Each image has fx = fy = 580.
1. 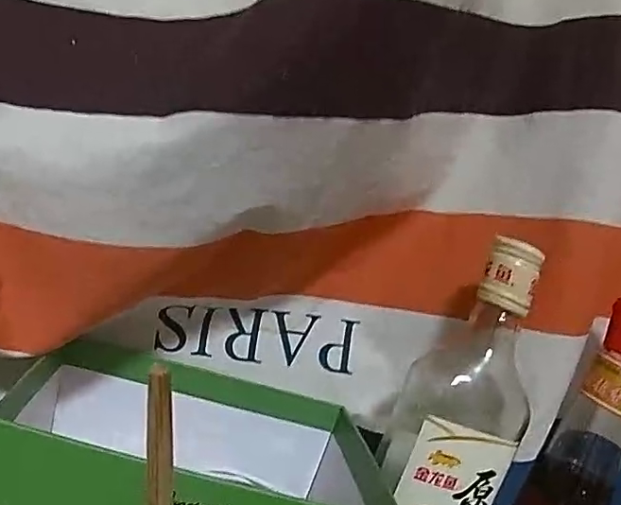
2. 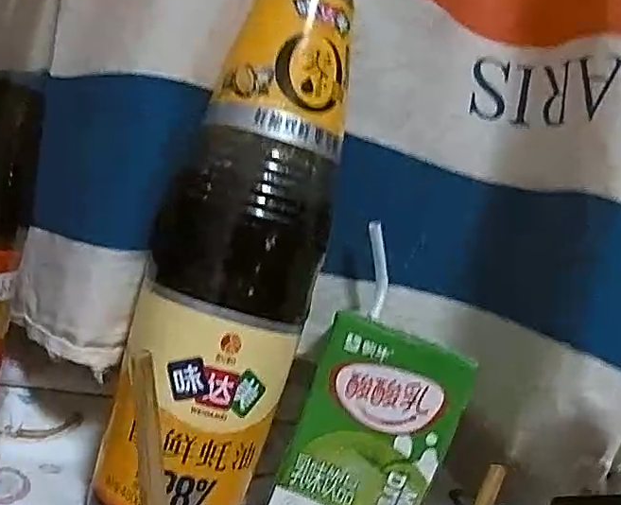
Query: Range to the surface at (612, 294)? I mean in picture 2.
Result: 22.3cm
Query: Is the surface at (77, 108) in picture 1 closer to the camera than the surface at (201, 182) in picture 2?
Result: No
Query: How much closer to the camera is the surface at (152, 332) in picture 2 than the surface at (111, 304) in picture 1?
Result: 8.4cm
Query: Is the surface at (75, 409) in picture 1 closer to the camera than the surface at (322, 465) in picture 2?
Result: No
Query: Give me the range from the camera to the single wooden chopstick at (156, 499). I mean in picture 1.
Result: 12.0cm
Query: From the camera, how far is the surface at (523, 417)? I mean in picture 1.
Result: 28.8cm
